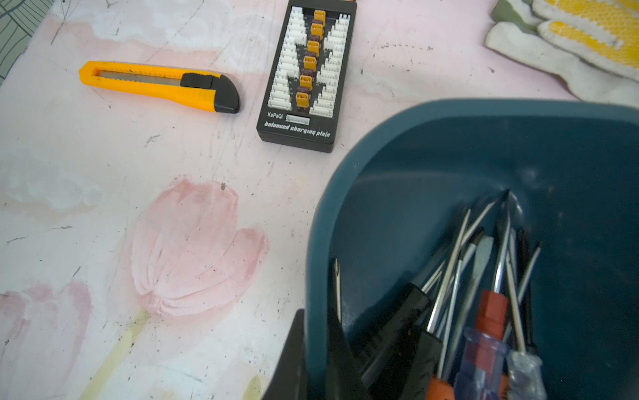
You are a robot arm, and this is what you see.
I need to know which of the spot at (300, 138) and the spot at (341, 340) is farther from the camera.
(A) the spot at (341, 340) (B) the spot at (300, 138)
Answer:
(B)
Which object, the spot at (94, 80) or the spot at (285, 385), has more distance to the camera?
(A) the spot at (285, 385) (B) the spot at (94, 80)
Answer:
(B)
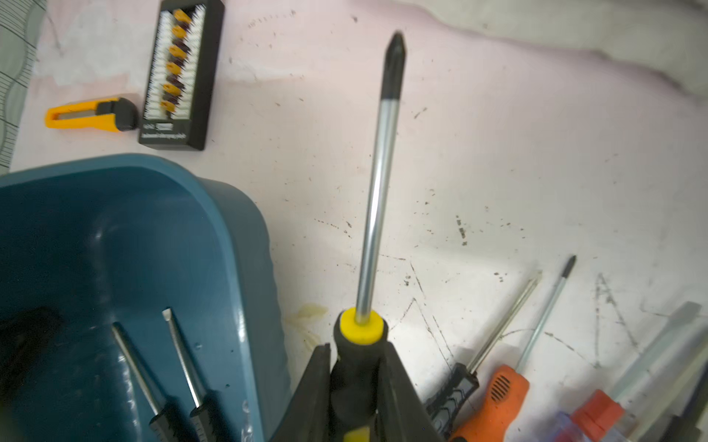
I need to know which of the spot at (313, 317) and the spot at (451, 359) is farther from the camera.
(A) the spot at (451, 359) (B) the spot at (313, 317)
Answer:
(B)
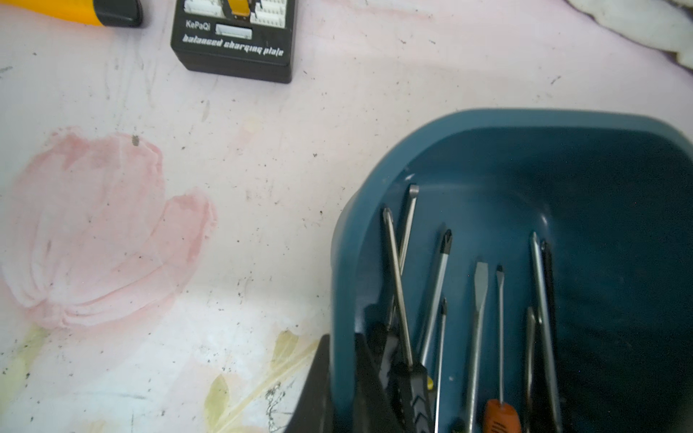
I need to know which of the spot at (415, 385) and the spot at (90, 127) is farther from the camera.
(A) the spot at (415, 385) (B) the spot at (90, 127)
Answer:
(B)
